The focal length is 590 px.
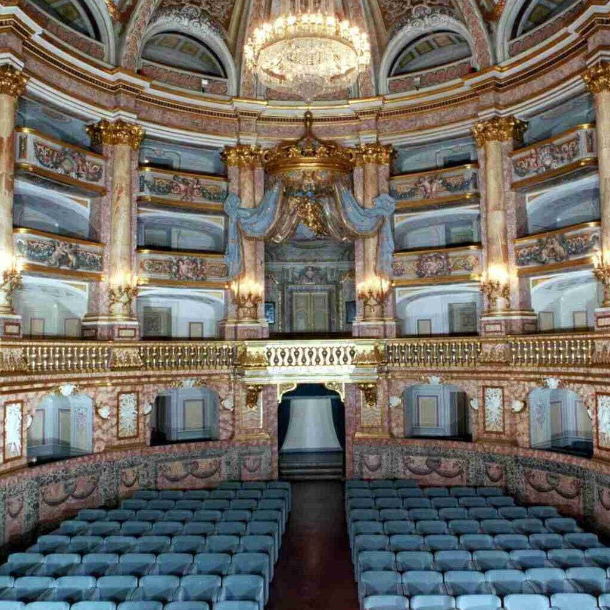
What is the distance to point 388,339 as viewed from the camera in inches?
691

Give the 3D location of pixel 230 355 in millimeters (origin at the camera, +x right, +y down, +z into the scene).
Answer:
(-2218, 1523, 17672)

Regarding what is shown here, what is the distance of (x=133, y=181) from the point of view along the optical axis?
17.1 meters

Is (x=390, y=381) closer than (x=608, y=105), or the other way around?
(x=608, y=105)

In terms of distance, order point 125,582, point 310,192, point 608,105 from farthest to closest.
point 310,192
point 608,105
point 125,582

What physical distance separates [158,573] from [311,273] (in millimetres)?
13138

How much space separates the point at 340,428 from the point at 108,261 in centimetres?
895

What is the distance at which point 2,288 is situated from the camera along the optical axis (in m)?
13.3

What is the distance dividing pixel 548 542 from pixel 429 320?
32.9 ft

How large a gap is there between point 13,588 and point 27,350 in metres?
5.94

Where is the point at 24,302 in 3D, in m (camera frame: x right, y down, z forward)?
(-7.77, -0.06, 16.38)

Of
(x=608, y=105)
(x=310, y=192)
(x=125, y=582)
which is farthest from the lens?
(x=310, y=192)

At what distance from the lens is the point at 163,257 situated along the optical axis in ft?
57.7

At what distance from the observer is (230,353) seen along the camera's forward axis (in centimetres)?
1767

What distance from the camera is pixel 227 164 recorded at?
18750mm

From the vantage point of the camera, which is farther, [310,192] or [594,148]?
[310,192]

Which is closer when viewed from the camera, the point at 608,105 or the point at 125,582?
the point at 125,582

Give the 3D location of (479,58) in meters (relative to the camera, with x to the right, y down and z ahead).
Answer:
(5.08, -7.19, 17.22)

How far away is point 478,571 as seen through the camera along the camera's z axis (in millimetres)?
8859

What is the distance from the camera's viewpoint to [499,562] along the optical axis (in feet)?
30.6

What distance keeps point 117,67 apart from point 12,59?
3.42 metres

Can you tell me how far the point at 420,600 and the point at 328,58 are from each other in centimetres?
1047

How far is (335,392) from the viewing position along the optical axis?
19.3m
